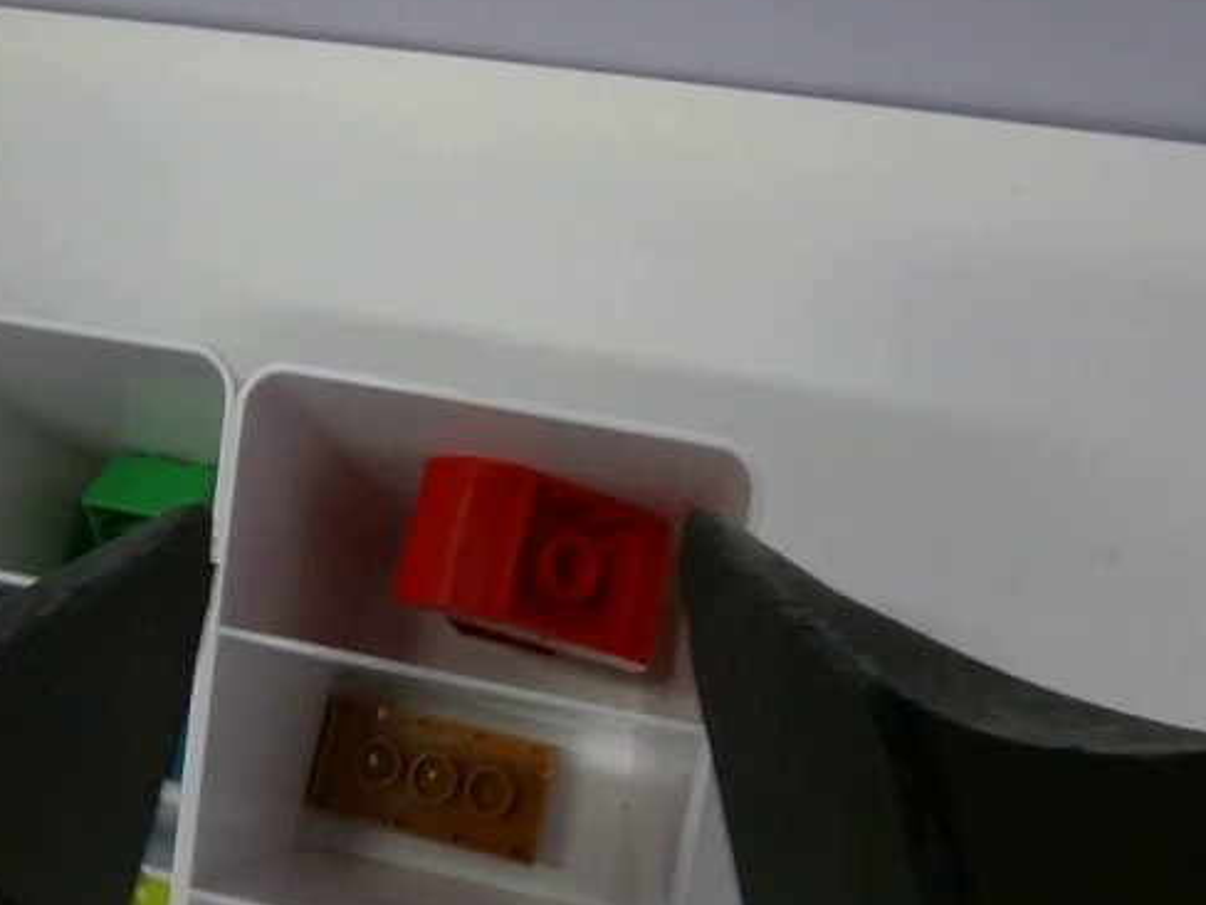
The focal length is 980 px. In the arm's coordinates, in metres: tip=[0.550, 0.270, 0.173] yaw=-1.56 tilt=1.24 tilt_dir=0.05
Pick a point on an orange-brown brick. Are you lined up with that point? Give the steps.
Orange-brown brick: at (436, 780)
Where the gripper would land, going straight down: (486, 601)
Gap right in the picture ~ -0.024 m
Gap up in the picture ~ -0.036 m
Picture right, in the arm's axes = (cos(yaw), sin(yaw)) = (cos(-1.56), sin(-1.56)) = (0.011, -1.000)
Picture up, in the arm's axes = (-sin(yaw), cos(yaw)) = (1.000, 0.011)
Move = gap right * picture right + gap up * picture up = -0.024 * (0.011, -1.000) + (-0.036) * (1.000, 0.011) = (-0.036, 0.024) m
Goal = tip + move = (0.550, 0.270) + (-0.036, 0.024) = (0.514, 0.294) m
Distance to move = sqrt((-0.036)**2 + 0.024**2) = 0.043 m
Lined up (within 0.02 m)? 0.043 >= 0.02, so no
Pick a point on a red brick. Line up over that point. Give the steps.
Red brick: at (537, 562)
Where the gripper would land, going straight down: (486, 601)
Gap right in the picture ~ 0.010 m
Gap up in the picture ~ 0.009 m
Picture right, in the arm's axes = (cos(yaw), sin(yaw)) = (cos(-1.56), sin(-1.56)) = (0.011, -1.000)
Picture up, in the arm's axes = (-sin(yaw), cos(yaw)) = (1.000, 0.011)
Move = gap right * picture right + gap up * picture up = 0.010 * (0.011, -1.000) + 0.009 * (1.000, 0.011) = (0.009, -0.010) m
Goal = tip + move = (0.550, 0.270) + (0.009, -0.010) = (0.559, 0.260) m
Distance to move = sqrt(0.009**2 + (-0.010)**2) = 0.013 m
Lined up before the move (within 0.02 m)? 0.013 < 0.02, so yes
